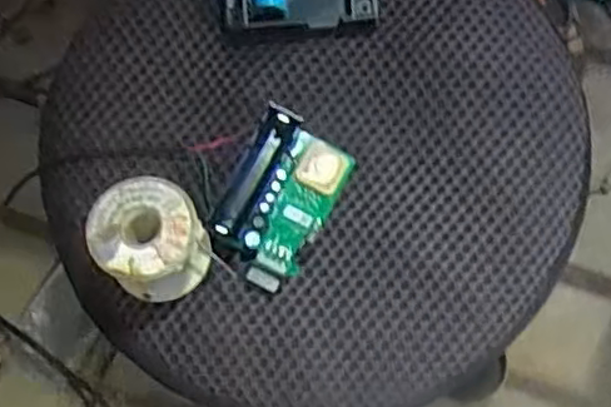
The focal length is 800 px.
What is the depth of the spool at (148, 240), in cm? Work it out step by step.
Endpoints: (84, 239), (210, 239)
Real span ≈ 6.7 cm
Apparent span = 210 − 84 = 126 px
Distance = focal length × real span ÷ apparent span = 800 × 6.7 ÷ 126 = 42.5 cm
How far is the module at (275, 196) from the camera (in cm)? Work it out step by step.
Endpoints: (321, 138), (247, 280)
Real span ≈ 9.2 cm
Apparent span = √((321 − 247)² + (280 − 138)²) = 160 px
Distance = focal length × real span ÷ apparent span = 800 × 9.2 ÷ 160 = 46.0 cm
